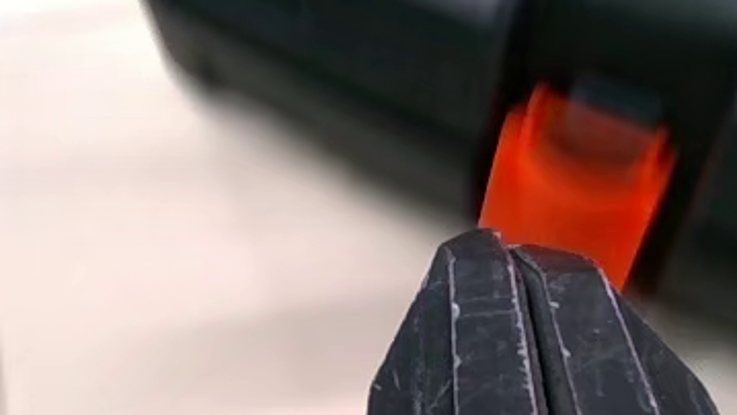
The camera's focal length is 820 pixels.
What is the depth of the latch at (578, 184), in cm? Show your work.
Physical span ≈ 2.8 cm
Endpoints: (494, 155), (655, 212)
Span in pixels = √((655 - 494)² + (212 - 155)²) = 171 px
Depth = focal length × physical span / span in pixels = 820 × 2.8 / 171 = 13.4 cm
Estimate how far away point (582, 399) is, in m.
0.065
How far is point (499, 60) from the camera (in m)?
0.131
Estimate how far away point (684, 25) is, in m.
0.120
